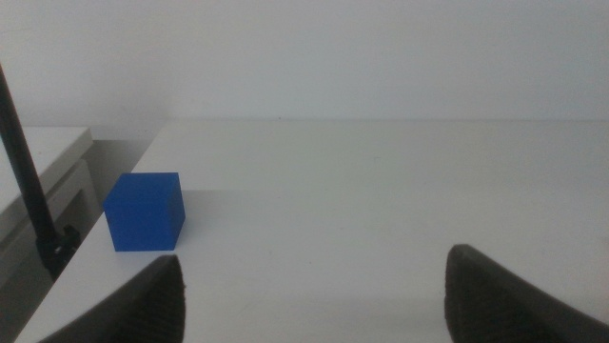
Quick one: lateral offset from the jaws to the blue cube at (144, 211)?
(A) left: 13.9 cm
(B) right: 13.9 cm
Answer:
(A)
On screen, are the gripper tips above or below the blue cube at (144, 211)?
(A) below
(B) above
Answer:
(A)
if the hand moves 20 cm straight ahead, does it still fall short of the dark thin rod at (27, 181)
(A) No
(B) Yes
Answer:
(B)
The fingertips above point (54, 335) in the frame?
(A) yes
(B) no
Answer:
(A)
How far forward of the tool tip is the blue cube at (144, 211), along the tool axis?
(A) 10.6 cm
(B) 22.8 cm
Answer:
(B)
